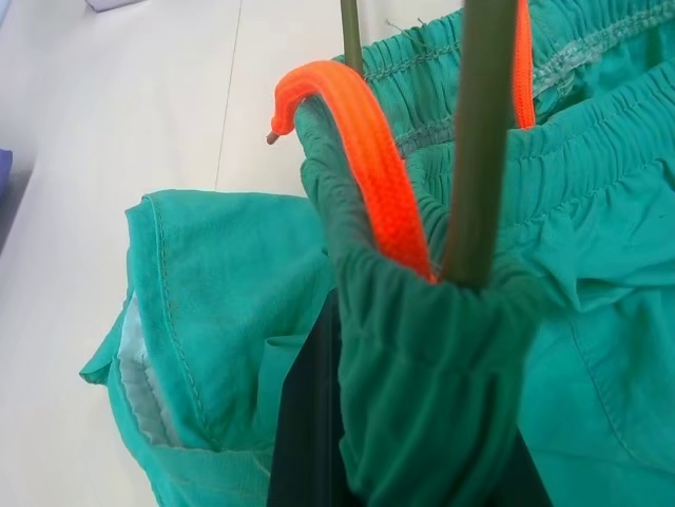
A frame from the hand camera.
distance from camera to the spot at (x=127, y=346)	5 in
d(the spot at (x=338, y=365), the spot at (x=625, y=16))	6 in
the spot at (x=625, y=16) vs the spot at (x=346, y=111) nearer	the spot at (x=346, y=111)
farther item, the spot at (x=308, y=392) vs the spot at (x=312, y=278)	the spot at (x=312, y=278)
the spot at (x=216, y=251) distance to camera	6 in
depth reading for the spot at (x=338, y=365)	3 in
